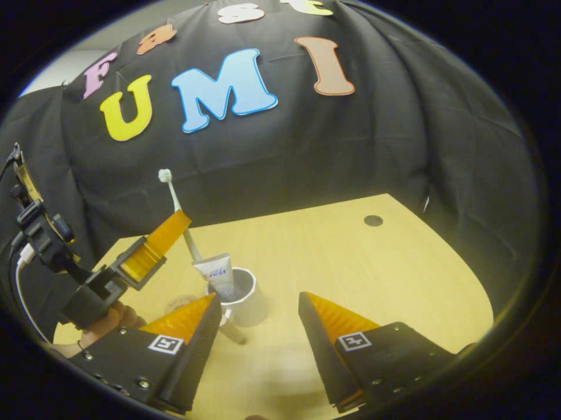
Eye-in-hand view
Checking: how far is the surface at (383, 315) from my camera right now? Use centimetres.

Roughly 22.5 cm

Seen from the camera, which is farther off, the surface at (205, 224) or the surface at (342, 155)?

The surface at (205, 224)

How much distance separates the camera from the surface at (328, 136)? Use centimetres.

Roughly 57.4 cm

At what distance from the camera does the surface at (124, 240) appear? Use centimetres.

Roughly 54.7 cm

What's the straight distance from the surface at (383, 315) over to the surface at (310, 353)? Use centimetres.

Roughly 13.4 cm

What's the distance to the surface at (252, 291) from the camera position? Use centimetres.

Roughly 21.8 cm

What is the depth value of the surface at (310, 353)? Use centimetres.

Roughly 19.2 cm

